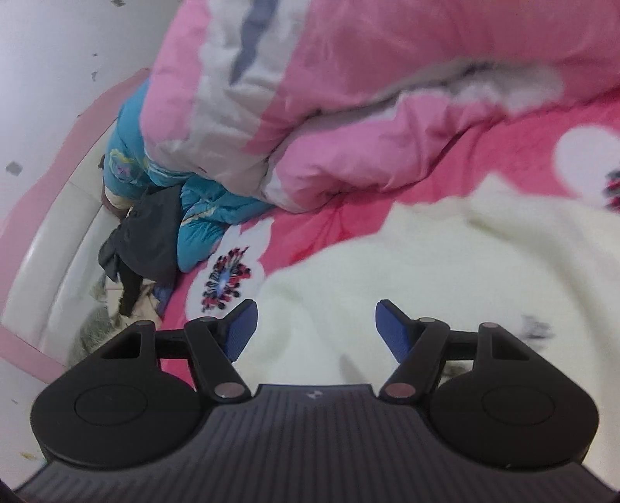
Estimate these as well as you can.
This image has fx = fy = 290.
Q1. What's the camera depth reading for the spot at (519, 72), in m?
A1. roughly 0.212 meters

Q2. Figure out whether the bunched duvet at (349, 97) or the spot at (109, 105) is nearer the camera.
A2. the bunched duvet at (349, 97)

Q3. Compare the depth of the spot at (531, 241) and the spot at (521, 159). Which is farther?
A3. the spot at (521, 159)

